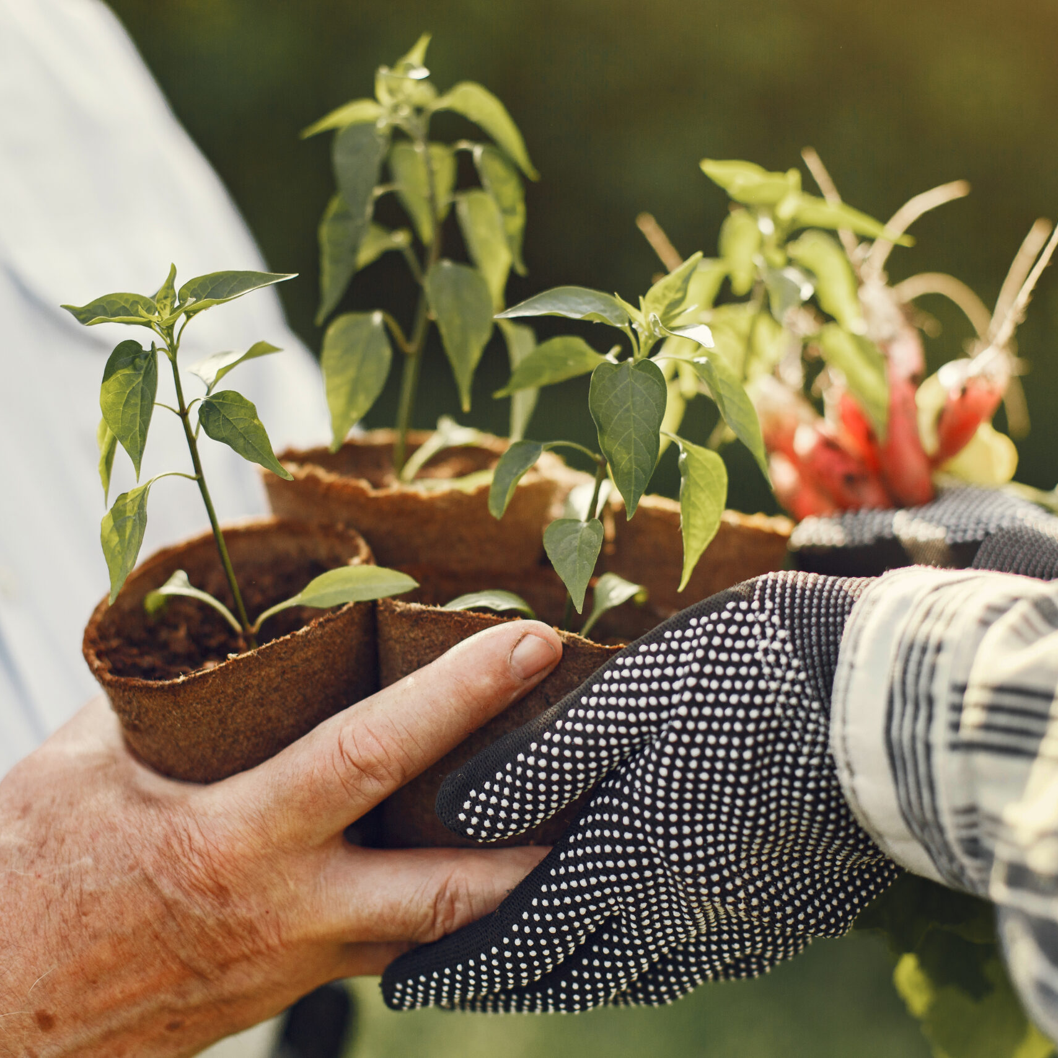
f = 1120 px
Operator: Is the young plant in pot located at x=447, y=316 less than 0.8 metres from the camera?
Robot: Yep.
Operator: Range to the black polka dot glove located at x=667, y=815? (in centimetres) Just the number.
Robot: 28.9
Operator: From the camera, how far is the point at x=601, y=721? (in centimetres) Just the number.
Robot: 29.0
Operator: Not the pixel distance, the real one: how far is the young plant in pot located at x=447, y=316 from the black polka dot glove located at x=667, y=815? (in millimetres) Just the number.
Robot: 159
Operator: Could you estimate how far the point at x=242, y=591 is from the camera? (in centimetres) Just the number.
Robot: 36.4
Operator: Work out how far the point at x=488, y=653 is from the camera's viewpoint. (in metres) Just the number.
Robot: 0.305
